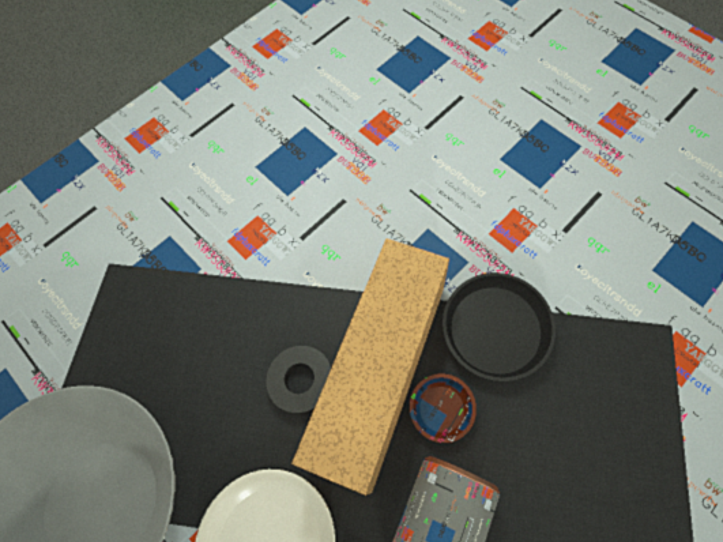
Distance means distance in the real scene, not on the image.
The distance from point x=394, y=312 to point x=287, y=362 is 13.8 centimeters.
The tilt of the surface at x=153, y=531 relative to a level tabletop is 53°.
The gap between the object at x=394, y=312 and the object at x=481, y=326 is 0.9 centimeters.
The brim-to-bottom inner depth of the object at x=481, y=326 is 1.9 centimeters.
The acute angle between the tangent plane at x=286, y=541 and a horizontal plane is 0°.
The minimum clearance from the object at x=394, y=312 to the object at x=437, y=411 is 0.6 centimeters.
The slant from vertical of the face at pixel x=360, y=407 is 90°.
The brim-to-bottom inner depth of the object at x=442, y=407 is 1.5 centimeters.
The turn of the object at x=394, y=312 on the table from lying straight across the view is 68°.
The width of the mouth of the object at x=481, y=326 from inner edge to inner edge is 11.2 centimeters.
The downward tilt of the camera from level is 68°.
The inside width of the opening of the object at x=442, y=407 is 6.0 centimeters.
